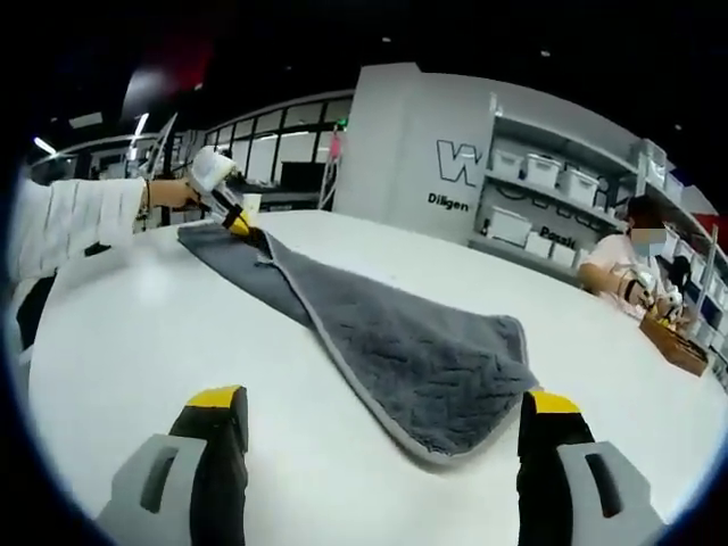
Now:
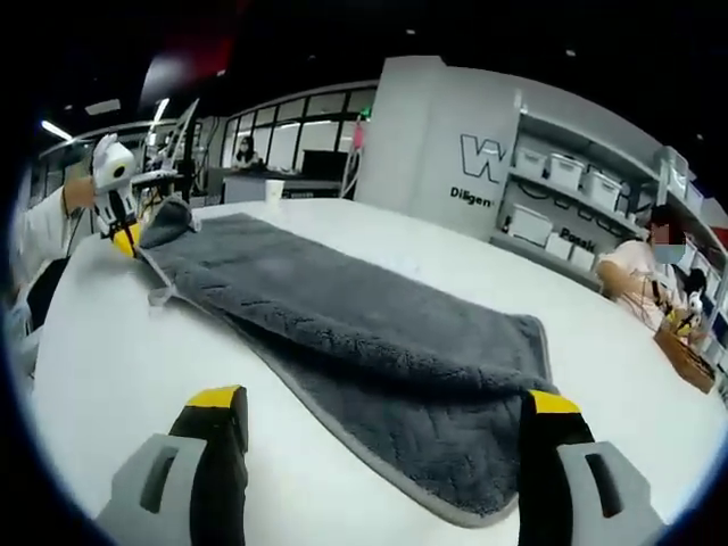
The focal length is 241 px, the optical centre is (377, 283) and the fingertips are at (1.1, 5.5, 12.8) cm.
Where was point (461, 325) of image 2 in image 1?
[436, 329]
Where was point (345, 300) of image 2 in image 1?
[327, 305]
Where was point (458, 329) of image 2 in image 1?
[434, 333]
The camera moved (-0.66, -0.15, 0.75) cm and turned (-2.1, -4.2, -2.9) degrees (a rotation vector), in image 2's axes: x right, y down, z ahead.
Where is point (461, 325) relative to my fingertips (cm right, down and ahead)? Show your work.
Match in image 1: (436, 329)
Lens distortion: small
Without the rotation = (436, 329) rotated by (2.1, 4.2, 2.9) degrees = (452, 324)
Disparity in x = 452 - 461 = -9 px, too small to triangulate
Estimated depth ~ 27.8 cm
Right of the camera ~ 10.1 cm
Down from the camera ~ 5.2 cm
Offset = (right, down, depth) - fingertips = (10.1, 5.2, 27.8) - (1.1, 5.5, 12.8) = (9.0, -0.3, 15.0) cm
Between the fingers? no
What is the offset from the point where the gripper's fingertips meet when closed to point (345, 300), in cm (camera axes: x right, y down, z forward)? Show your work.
Match in image 1: (327, 305)
Lens distortion: small
Without the rotation = (327, 305) rotated by (2.1, 4.2, 2.9) degrees = (344, 294)
Disparity in y = 294 - 300 = -6 px, too small to triangulate
Estimated depth ~ 28.0 cm
Right of the camera = (x - centre x) * depth / focal length = (345 - 377) * 28.0 / 241 = -3.7 cm
Down from the camera = (y - centre y) * depth / focal length = (300 - 283) * 28.0 / 241 = 2.0 cm
Offset = (right, down, depth) - fingertips = (-3.7, 2.0, 28.0) - (1.1, 5.5, 12.8) = (-4.8, -3.5, 15.2) cm
Between the fingers? no
